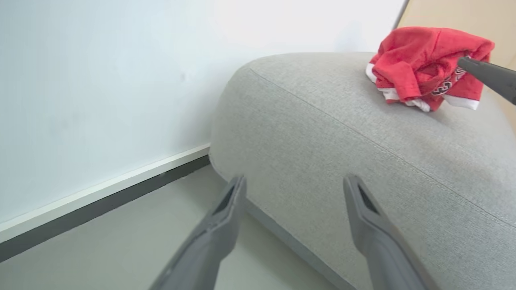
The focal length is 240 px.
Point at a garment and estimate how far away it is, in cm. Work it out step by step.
Position in the image: (413, 71)
Edges: (419, 107), (436, 28)
Apparent size = √((436 - 419)² + (107 - 28)²) = 81 px
Physical size ≈ 11.1 cm
Distance from the camera = focal length × physical size / apparent size = 240 × 11.1 / 81 = 32.9 cm
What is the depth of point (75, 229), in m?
0.406
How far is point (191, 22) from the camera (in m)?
0.397
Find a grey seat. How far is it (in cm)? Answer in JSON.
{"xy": [308, 128], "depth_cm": 35.4}
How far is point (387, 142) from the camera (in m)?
0.330
